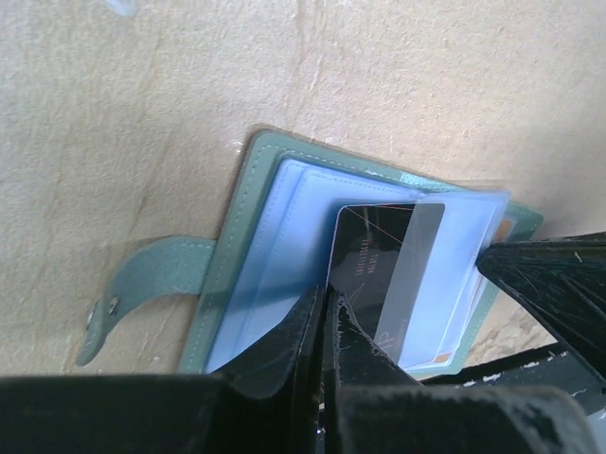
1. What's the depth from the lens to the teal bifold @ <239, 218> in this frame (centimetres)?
approximately 13 centimeters
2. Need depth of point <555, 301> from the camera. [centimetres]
approximately 17 centimeters
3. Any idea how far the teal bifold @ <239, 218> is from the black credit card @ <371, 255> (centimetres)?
approximately 5 centimeters
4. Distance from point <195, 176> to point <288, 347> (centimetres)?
approximately 6 centimeters
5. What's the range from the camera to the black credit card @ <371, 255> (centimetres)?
approximately 16 centimeters
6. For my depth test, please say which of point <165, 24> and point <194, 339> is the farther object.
point <194, 339>
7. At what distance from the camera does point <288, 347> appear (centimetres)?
approximately 9 centimeters
